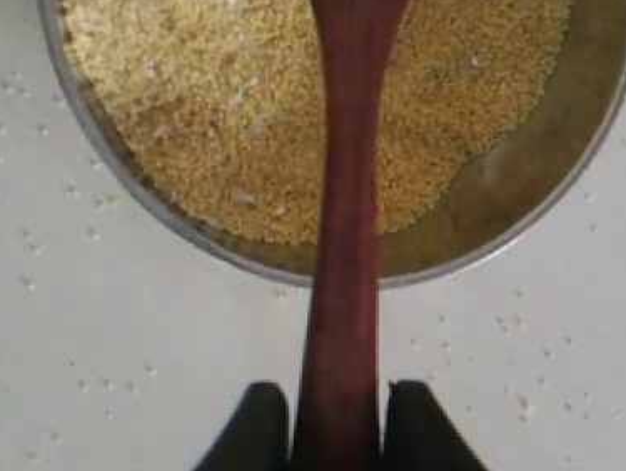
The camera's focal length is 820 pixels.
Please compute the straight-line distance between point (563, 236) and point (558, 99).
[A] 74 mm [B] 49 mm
[A]
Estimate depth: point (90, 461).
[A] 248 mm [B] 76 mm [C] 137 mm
[A]
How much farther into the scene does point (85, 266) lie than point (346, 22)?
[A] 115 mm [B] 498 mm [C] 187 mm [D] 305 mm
[A]
